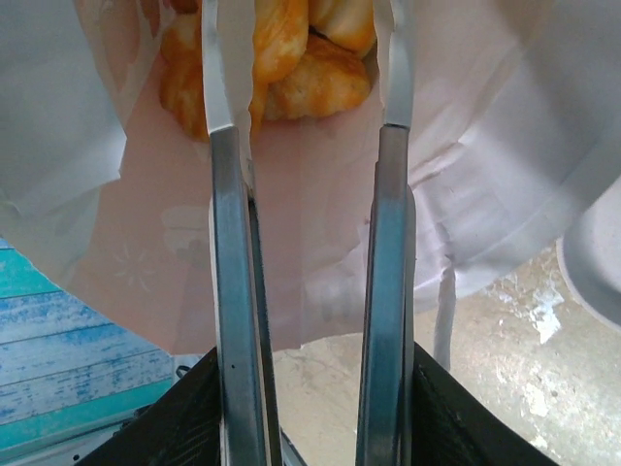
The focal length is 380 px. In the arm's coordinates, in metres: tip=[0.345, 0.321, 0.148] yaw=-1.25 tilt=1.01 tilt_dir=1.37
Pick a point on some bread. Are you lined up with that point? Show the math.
Bread: at (291, 58)
Where the gripper would land, going straight down: (562, 290)
Error right in the picture ≈ -0.095 m
Error up in the picture ≈ 0.117 m
Picture right, in the arm's axes = (cos(yaw), sin(yaw)) = (cos(-1.25), sin(-1.25)) = (0.315, -0.949)
Picture up, in the arm's axes = (-sin(yaw), cos(yaw)) = (0.949, 0.315)
Move = error right · picture right + error up · picture up = -0.095 · (0.315, -0.949) + 0.117 · (0.949, 0.315) = (0.081, 0.127) m
New position = tip + move = (0.345, 0.321) + (0.081, 0.127) = (0.426, 0.448) m
Distance to move = √(0.081² + 0.127²) = 0.151 m
Lined up (within 0.02 m)? 0.151 ≥ 0.02, so no
